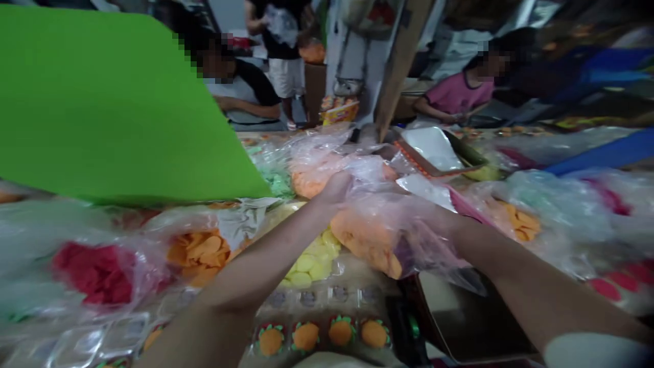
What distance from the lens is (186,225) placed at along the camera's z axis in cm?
43.1

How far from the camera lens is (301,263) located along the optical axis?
48.6cm

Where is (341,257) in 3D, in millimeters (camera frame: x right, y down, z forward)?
(35, 329, 535)

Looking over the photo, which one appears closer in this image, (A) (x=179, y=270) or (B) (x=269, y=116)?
(A) (x=179, y=270)

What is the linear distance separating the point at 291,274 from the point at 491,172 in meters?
1.08

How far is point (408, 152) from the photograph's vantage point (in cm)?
62.6

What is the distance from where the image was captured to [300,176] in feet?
2.16

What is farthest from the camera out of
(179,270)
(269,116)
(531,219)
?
(269,116)

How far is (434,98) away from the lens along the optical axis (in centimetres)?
107.3

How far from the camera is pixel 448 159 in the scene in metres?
0.61

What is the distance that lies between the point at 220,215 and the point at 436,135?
0.85m

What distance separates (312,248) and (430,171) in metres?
0.52

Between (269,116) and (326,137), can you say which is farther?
(269,116)

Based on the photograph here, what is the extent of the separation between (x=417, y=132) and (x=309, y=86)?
1210 mm

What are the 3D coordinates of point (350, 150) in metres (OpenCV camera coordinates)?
(0.080, -0.167, 0.634)

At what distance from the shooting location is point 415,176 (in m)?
0.59

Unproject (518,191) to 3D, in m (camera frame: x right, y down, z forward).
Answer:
(0.745, 0.047, 0.635)

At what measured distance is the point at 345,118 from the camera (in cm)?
74.8

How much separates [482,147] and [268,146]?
1202 millimetres

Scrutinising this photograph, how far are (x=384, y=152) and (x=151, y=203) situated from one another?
2.914ft

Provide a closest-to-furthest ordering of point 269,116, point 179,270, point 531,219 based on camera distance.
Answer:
1. point 179,270
2. point 531,219
3. point 269,116

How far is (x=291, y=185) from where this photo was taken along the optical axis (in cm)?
67.3
